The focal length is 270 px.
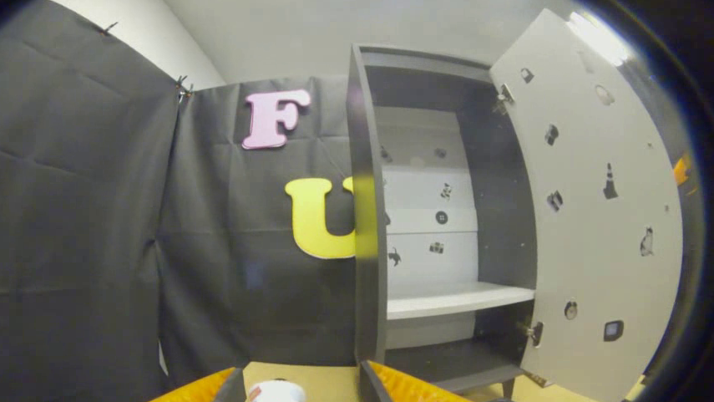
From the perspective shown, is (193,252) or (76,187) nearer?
(76,187)

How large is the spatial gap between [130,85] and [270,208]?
0.83 metres

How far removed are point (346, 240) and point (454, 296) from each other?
0.43 meters

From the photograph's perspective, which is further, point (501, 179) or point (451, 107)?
point (451, 107)

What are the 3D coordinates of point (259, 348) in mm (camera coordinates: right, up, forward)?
(-308, -557, 719)

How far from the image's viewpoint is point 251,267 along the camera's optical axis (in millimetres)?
800

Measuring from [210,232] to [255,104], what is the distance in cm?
67.3

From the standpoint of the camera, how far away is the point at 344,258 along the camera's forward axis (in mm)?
855

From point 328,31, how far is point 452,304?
234.7cm

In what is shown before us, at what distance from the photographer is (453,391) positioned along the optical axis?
1.282ft

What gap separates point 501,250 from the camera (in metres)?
0.64

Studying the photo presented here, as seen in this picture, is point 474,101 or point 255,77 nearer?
point 474,101

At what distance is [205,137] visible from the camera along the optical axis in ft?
3.14

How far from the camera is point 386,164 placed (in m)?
0.80

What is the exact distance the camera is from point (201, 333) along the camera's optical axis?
26.75 inches

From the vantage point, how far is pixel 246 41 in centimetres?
182.0

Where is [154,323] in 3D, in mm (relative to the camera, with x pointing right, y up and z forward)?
(-686, -474, 626)
